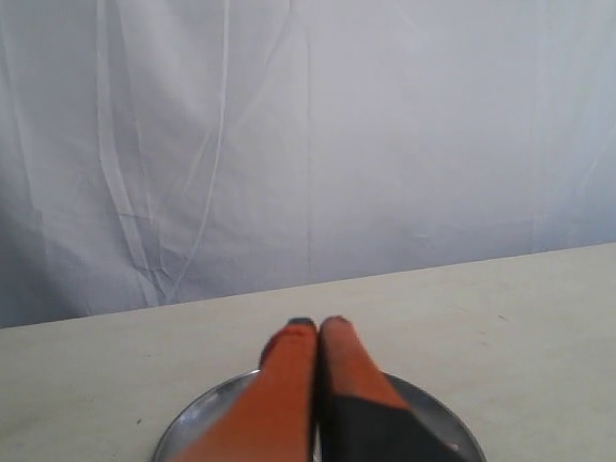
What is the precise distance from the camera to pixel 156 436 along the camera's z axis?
0.47 m

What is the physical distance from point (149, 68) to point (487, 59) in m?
0.55

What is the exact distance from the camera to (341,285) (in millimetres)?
794

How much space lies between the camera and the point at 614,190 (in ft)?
3.55

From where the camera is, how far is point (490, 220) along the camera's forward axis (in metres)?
1.00

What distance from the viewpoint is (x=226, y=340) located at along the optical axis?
0.63 meters

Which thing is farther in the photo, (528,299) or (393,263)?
(393,263)

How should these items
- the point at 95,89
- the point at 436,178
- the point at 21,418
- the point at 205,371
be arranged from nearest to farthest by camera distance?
the point at 21,418 → the point at 205,371 → the point at 95,89 → the point at 436,178

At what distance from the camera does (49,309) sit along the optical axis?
0.79m

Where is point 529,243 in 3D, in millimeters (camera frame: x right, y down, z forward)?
(444, 24, 1054)

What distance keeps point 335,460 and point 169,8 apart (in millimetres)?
736

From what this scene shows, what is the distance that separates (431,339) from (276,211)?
13.59 inches

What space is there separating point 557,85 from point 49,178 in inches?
33.88

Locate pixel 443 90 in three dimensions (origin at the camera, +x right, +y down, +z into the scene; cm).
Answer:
(22.8, -23.7, 87.9)

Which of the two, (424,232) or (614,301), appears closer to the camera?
(614,301)

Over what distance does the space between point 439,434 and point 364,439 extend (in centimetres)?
41.9

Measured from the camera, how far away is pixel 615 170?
1.06 metres

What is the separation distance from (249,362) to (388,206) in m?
0.44

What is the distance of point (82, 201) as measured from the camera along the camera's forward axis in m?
0.76

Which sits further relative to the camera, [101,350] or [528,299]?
[528,299]

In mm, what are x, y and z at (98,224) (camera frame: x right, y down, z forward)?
(-305, -10, 777)

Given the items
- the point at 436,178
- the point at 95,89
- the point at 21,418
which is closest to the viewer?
the point at 21,418

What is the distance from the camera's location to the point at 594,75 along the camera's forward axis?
3.189 feet
